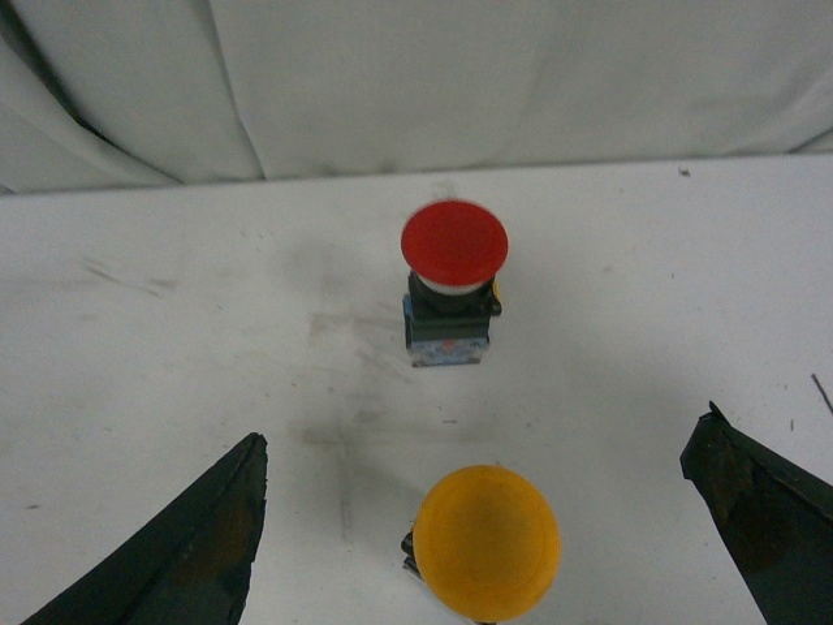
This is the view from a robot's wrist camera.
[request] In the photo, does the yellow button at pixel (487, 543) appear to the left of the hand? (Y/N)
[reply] N
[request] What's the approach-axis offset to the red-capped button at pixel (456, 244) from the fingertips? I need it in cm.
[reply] 9.5 cm.
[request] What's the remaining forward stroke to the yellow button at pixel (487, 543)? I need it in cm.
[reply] Approx. 1.0 cm.
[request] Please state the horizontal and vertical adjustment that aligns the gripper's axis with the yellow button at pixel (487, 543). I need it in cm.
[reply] Right by 1.0 cm and down by 4.6 cm.
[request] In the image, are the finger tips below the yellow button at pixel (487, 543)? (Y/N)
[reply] N.
